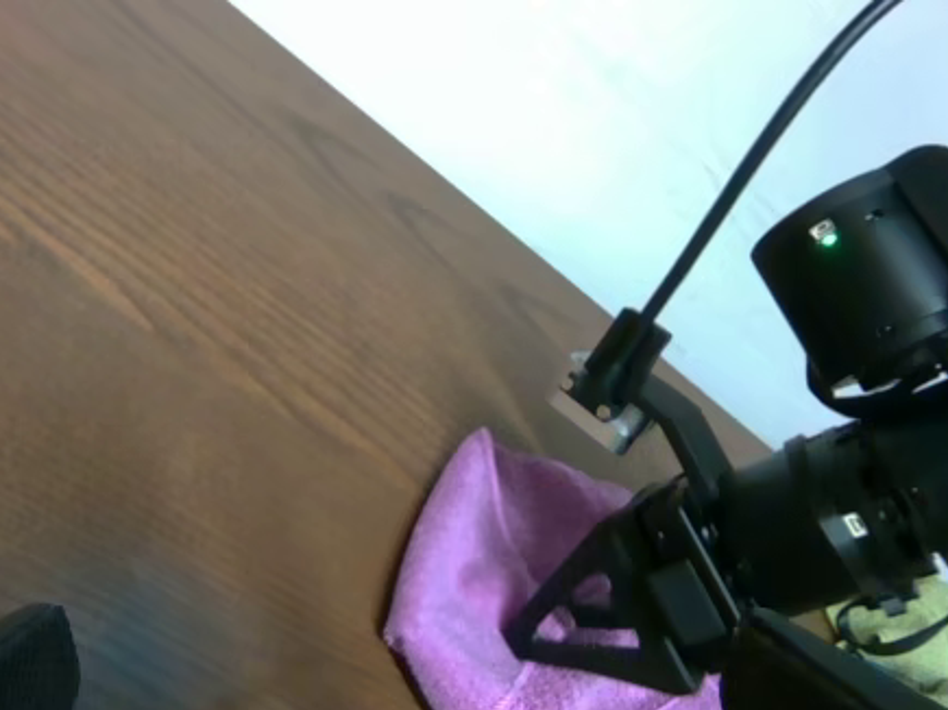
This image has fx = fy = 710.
left or right from the fingertips to the cloth at (511, 510) - Right.
the cloth at (511, 510) forward offset from fingertips along the gripper's axis - 9.1 inches.
